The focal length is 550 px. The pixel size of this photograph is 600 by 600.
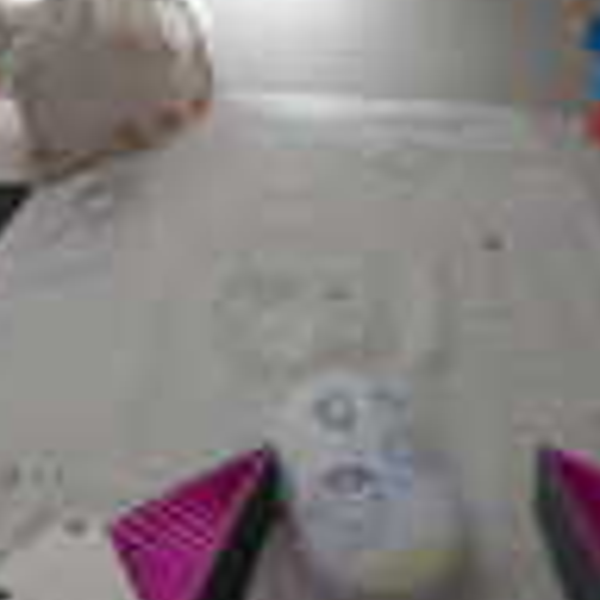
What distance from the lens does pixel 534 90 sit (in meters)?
0.680

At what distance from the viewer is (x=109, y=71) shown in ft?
1.288

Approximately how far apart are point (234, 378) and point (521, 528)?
0.464 feet

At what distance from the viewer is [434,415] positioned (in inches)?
9.09

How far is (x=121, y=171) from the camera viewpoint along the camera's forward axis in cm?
41.1

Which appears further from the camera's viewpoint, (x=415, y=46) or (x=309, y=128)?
(x=415, y=46)

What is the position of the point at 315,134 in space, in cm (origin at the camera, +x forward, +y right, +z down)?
(45.0, 1.0, -13.9)

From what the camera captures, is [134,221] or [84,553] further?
[134,221]

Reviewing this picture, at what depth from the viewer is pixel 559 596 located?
0.161 metres

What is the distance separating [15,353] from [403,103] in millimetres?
413

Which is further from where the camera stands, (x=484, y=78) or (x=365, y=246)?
(x=484, y=78)

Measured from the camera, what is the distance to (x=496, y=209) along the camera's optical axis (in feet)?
1.160

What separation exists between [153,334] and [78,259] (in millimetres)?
92

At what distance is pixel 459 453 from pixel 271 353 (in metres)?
0.101

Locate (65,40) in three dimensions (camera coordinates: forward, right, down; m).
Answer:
(0.365, -0.194, -0.192)

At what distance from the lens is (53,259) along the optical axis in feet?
1.074

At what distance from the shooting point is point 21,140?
468 mm

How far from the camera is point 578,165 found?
0.400m

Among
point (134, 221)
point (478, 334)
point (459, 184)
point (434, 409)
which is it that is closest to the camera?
point (434, 409)

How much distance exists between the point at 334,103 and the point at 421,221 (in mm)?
215

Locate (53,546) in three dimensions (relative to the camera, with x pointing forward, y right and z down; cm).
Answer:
(9.8, -5.5, 5.2)

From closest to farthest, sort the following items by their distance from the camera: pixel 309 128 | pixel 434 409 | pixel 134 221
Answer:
pixel 434 409, pixel 134 221, pixel 309 128

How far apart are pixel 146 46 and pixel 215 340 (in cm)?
28.3
